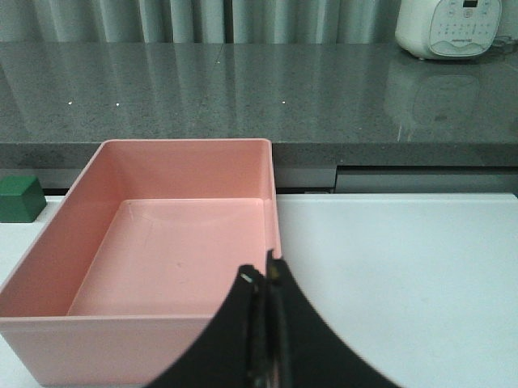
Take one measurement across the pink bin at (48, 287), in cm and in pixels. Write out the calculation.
Actual size ≈ 36.7 cm
Edge pixels: (25, 364), (252, 139)
Size in pixels = sqrt((252 - 25)^2 + (364 - 139)^2) = 320 px
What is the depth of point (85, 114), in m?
0.67
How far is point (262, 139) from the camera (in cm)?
57.2
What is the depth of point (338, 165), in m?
0.62
